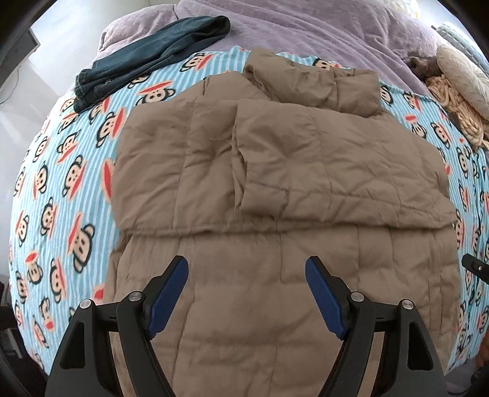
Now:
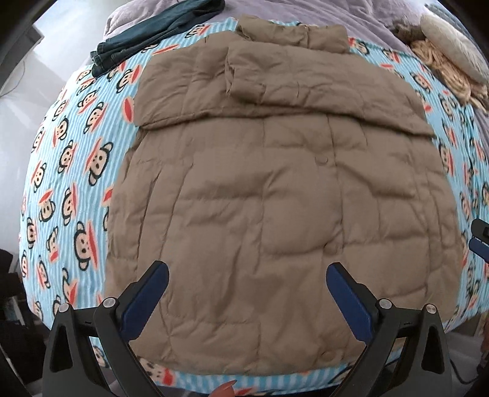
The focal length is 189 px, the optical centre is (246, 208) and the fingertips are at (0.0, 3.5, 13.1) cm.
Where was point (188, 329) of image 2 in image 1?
out of view
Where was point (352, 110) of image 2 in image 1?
[387, 221]
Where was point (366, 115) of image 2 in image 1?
[400, 222]
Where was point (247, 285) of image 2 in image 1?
out of view
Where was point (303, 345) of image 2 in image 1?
out of view
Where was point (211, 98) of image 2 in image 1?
[213, 206]
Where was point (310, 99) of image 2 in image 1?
[343, 210]
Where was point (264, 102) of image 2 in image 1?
[286, 217]
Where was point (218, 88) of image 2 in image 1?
[223, 188]
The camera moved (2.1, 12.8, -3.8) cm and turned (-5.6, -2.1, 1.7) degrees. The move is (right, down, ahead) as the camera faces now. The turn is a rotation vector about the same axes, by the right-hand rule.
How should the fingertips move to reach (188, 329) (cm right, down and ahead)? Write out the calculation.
In image 1: out of view, so can't triangulate
Estimated depth ≈ 16.4 cm
Right of the camera ≈ -6.1 cm
Down from the camera ≈ 12.9 cm
Offset = (right, down, depth) - fingertips = (-6.1, 12.9, 16.4) - (0.0, 3.5, 13.1) = (-6.1, 9.4, 3.3) cm
Between the fingers? no
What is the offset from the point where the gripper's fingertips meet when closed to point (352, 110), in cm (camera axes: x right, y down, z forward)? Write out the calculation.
In image 1: (387, 221)
Lens distortion: too large to triangulate
Estimated depth ≈ 20.7 cm
Right of the camera ≈ 14.8 cm
Down from the camera ≈ -13.6 cm
Offset = (right, down, depth) - fingertips = (14.8, -13.6, 20.7) - (0.0, 3.5, 13.1) = (14.8, -17.1, 7.6) cm
Between the fingers? no
